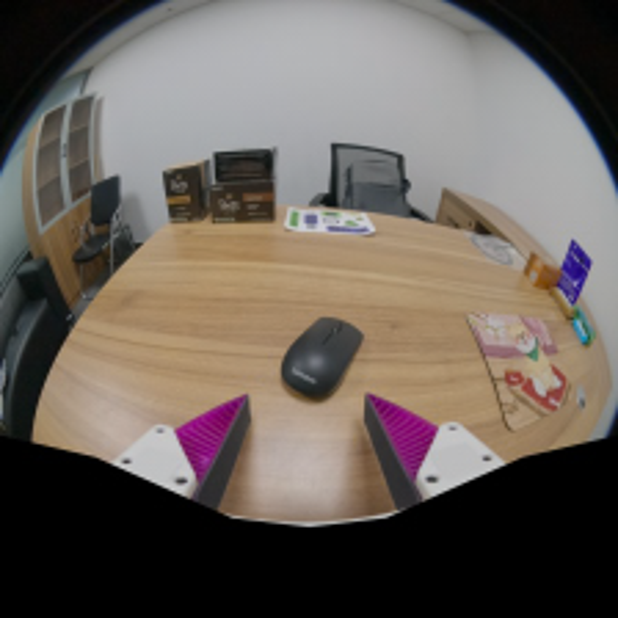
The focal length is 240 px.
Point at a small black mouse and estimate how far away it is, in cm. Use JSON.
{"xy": [321, 357], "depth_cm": 22.5}
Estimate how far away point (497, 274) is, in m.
0.437
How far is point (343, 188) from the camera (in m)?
1.167
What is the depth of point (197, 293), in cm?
32.5
